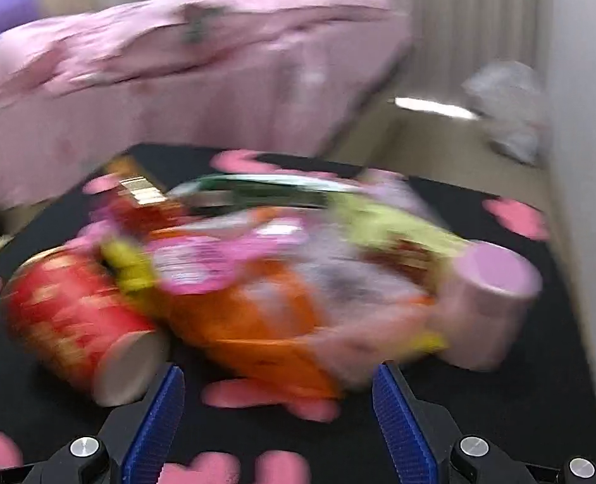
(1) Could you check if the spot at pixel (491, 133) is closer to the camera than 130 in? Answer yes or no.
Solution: Yes.
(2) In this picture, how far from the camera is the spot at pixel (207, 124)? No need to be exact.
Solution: 22 in.
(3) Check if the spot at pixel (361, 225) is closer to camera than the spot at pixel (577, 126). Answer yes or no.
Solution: Yes.
